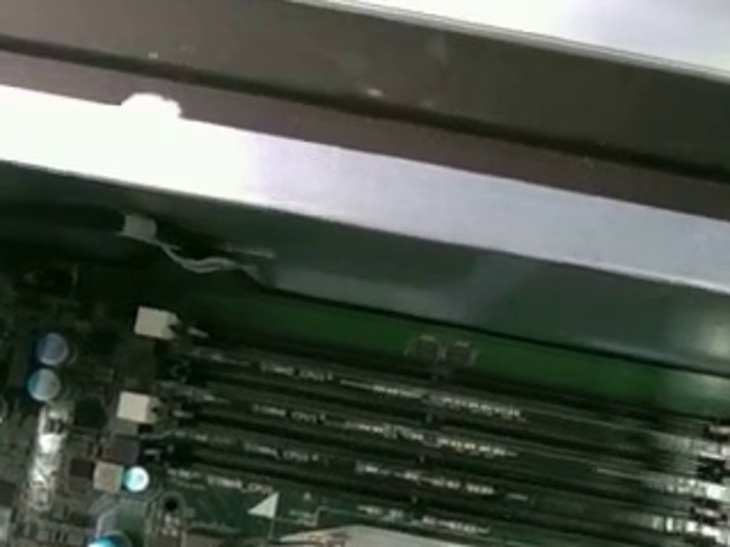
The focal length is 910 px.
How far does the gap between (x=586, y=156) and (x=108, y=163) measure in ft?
0.139

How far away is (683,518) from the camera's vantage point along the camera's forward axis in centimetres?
21.8

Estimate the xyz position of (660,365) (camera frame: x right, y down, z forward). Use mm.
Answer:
(74, 23, 224)

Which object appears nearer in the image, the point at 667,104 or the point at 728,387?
the point at 667,104

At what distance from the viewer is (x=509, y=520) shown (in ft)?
0.722

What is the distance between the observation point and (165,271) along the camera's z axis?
0.228 meters

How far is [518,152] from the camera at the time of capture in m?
0.082

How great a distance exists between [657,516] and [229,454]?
107 mm

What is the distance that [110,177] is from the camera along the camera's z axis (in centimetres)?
8.3

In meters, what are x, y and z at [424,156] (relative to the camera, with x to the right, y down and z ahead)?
(0.005, -0.010, 0.082)

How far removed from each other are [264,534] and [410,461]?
0.134 feet

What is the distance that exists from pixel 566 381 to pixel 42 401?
5.19 inches

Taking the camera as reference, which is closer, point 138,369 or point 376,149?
point 376,149

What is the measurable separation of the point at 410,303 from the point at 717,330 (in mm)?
72

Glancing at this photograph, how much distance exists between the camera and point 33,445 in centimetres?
22.6

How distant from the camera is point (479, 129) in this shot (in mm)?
81

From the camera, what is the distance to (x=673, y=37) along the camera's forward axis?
0.870ft

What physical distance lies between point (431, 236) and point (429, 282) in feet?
0.395

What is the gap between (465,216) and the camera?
81mm

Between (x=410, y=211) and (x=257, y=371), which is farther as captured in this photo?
(x=257, y=371)

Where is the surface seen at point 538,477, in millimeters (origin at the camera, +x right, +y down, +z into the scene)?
(43, 51, 221)
